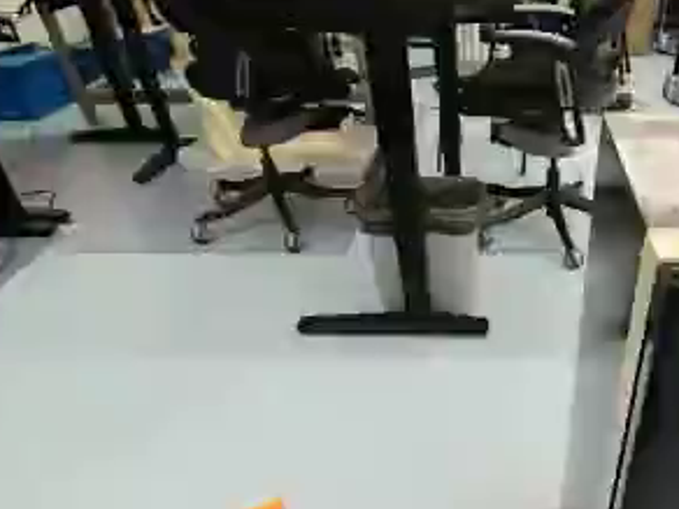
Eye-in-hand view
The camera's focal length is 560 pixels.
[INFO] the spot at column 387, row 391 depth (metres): 1.46
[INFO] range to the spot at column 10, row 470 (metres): 1.47
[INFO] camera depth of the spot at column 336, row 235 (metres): 2.36
